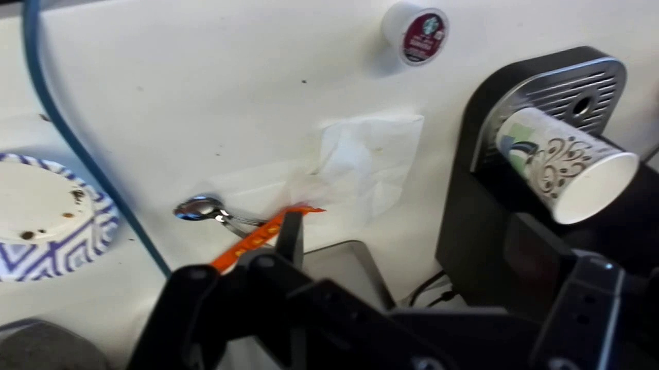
**Question:** Give me the signed offset of the orange strip from the camera along each of the axes x right, y up, z backward, in mm.
**Answer:** (-80, -55, -457)

**Question:** From the gripper camera's point of view, where exactly is the paper cup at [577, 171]? Please answer with x, y, z in mm using the axes x right, y up, z backward.
**Answer:** (224, 14, -345)

